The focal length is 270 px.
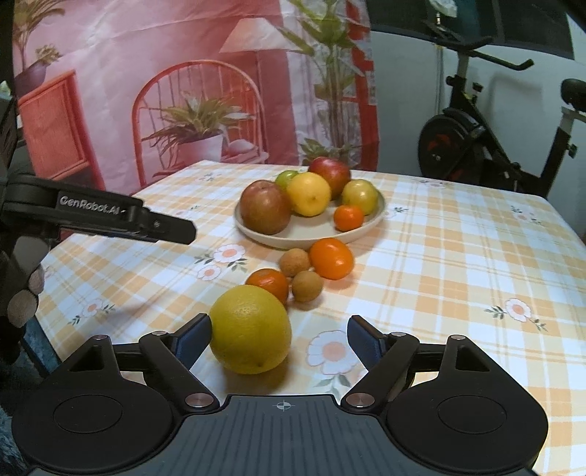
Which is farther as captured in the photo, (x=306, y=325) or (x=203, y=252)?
(x=203, y=252)

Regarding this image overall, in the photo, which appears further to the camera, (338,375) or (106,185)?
(106,185)

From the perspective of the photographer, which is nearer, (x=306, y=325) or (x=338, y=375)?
(x=338, y=375)

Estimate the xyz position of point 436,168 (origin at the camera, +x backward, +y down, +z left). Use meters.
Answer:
(-1.237, -0.469, -0.832)

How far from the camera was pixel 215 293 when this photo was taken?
0.843ft

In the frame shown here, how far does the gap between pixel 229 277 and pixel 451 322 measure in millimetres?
213

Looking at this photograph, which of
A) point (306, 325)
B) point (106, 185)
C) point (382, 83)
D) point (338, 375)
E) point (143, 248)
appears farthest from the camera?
point (382, 83)

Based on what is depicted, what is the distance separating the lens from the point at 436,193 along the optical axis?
390 mm

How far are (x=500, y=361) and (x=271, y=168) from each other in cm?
54.4

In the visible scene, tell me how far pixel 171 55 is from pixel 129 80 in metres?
0.14

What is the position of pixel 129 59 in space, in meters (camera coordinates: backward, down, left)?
(-0.524, -0.545, 0.419)

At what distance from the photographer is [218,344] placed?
14.5cm

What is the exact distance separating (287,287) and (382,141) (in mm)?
1493

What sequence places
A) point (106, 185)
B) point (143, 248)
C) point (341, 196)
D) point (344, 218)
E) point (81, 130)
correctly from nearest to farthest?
point (344, 218)
point (143, 248)
point (341, 196)
point (81, 130)
point (106, 185)

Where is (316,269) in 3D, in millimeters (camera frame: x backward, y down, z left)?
(-251, 12, -33)

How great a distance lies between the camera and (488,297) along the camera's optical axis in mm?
196

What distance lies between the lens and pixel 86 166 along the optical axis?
61.4 centimetres

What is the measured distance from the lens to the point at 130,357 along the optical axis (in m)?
0.08

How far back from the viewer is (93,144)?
1.963ft

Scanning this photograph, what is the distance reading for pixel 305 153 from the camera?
3.052 ft

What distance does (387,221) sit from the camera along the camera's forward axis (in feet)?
1.08

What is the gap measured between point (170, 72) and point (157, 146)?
22.6 cm

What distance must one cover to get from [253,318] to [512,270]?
0.28 m
